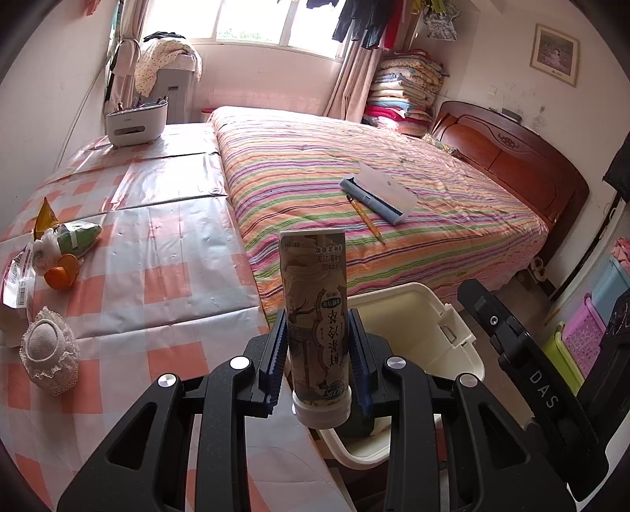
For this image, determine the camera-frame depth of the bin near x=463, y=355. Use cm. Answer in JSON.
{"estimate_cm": 25.6}

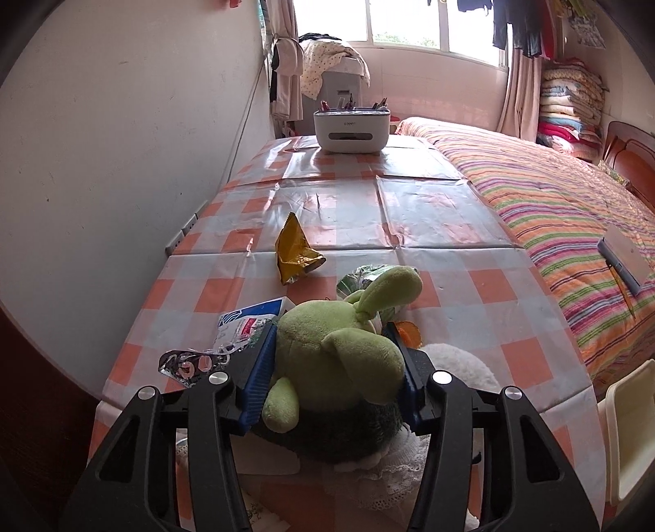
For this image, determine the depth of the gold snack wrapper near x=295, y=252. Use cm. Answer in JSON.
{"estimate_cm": 29.6}

